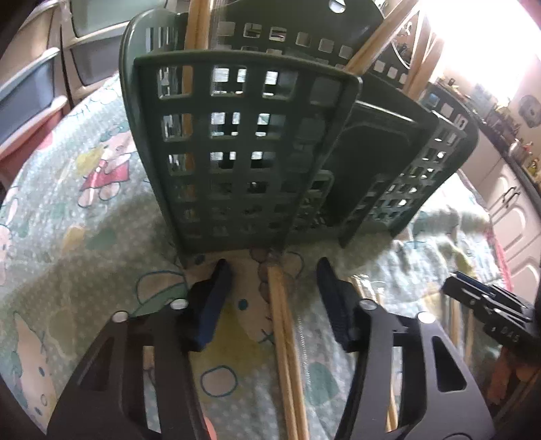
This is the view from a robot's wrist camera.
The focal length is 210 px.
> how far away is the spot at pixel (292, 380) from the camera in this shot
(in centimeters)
Roughly 8.3 centimeters.
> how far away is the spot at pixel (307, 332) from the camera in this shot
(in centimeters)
Roughly 10.2 centimeters.
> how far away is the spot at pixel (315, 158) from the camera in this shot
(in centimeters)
Roughly 7.2 centimeters.
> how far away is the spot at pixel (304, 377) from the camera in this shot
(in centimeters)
Roughly 8.6 centimeters.
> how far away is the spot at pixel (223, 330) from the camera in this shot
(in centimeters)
Roughly 9.5 centimeters.
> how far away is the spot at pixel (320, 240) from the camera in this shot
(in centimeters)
Roughly 13.8 centimeters.
